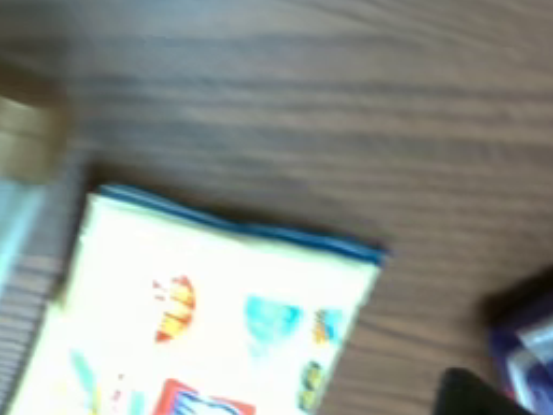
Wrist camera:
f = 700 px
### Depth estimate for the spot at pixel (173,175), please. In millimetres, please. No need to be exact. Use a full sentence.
Relative to the camera, the spot at pixel (173,175) sits at a depth of 277 mm.

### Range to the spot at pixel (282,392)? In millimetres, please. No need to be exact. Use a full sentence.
The camera depth at the spot at pixel (282,392) is 285 mm.

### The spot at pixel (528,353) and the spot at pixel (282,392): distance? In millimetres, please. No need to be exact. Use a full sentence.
The distance of the spot at pixel (528,353) from the spot at pixel (282,392) is about 111 mm.

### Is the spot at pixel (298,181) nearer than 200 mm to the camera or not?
Nope.

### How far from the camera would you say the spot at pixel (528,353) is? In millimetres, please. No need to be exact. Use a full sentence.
The camera depth at the spot at pixel (528,353) is 326 mm.

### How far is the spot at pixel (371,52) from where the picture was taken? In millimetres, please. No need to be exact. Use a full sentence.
The camera is separated from the spot at pixel (371,52) by 285 mm.

